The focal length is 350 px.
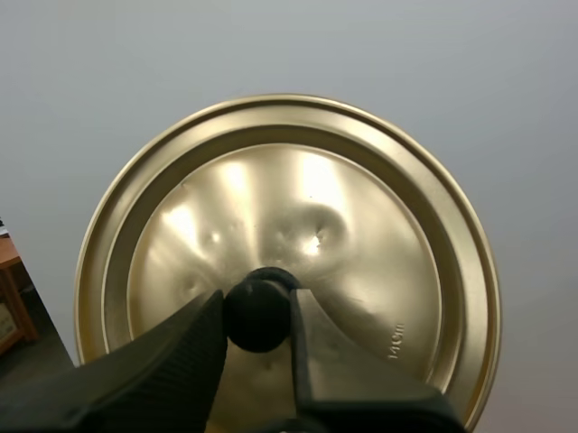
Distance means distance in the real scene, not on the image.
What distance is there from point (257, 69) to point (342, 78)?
8.9 cm

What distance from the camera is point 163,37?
358 millimetres

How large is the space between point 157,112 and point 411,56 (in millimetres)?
274

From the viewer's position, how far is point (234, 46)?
1.183ft

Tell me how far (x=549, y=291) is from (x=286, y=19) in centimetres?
44.7

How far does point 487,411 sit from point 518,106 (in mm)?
435

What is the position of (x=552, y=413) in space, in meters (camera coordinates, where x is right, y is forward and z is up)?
(0.370, 0.503, -0.286)

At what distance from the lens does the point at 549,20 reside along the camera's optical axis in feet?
1.094

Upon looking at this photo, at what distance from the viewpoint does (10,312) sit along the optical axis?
2004mm

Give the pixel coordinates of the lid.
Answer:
[362, 234]

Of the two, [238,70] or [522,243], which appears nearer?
[238,70]

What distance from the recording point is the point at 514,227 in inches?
16.10

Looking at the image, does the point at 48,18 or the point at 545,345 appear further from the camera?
the point at 545,345

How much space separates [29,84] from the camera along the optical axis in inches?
15.00

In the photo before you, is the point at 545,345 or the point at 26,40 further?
the point at 545,345

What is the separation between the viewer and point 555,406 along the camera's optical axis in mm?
497

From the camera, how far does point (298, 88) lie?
367 mm

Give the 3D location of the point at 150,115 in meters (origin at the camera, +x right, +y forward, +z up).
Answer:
(-0.159, 0.383, 0.111)
